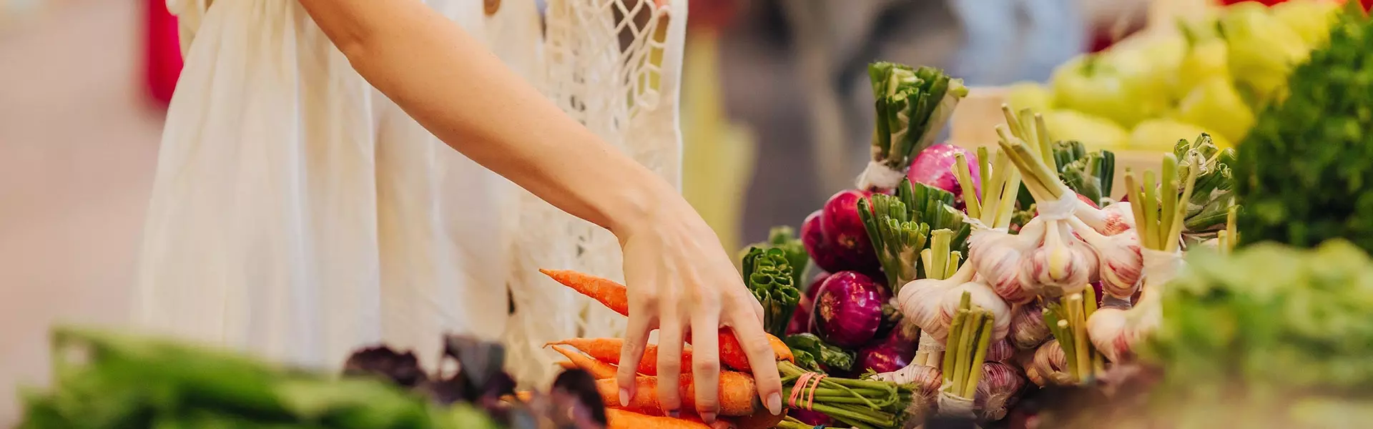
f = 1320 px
### Tell me the width of the green leafy vegetable @ (x=909, y=110) in the real world. Answer in centimetres. Leave out the unit.
6.3

### How far should the jaws open to grab the garlic bulb @ (x=1005, y=259)? Answer in centimetres. Leave out the unit.
4.6

### Please compare the garlic bulb @ (x=1005, y=259) and the carrot @ (x=622, y=308) and say which is nearer to the camera.
garlic bulb

### Which of the garlic bundle @ (x=1153, y=262) and the green leafy vegetable @ (x=909, y=110) is at the greater distance from the camera?
green leafy vegetable

